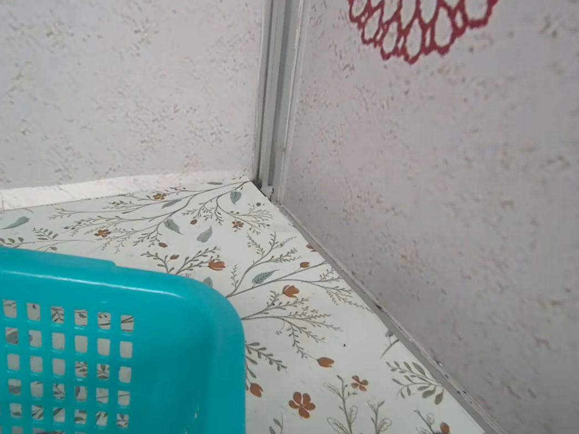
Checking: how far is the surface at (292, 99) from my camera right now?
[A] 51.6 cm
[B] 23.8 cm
[A] 51.6 cm
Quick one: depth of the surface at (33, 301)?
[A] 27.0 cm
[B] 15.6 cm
[B] 15.6 cm
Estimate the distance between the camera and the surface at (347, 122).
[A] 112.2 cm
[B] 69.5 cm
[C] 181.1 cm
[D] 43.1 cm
[D] 43.1 cm
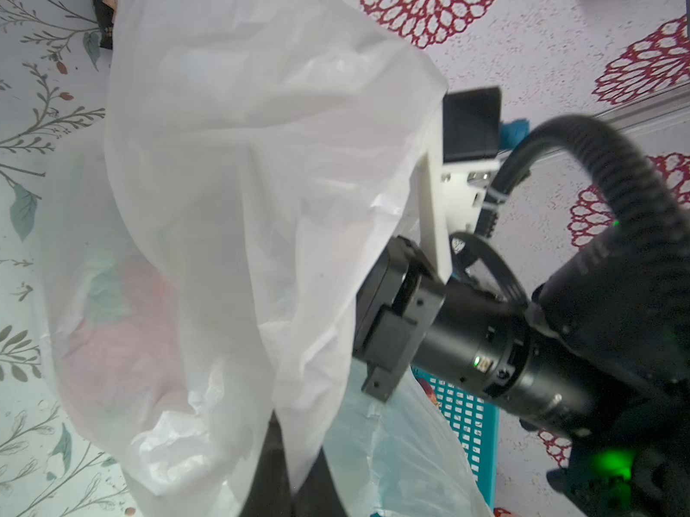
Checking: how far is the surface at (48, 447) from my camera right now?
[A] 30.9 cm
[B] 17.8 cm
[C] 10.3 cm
[B] 17.8 cm
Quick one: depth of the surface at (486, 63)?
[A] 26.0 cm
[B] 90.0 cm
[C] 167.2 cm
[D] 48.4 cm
[D] 48.4 cm
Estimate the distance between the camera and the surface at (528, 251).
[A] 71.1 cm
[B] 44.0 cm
[A] 71.1 cm
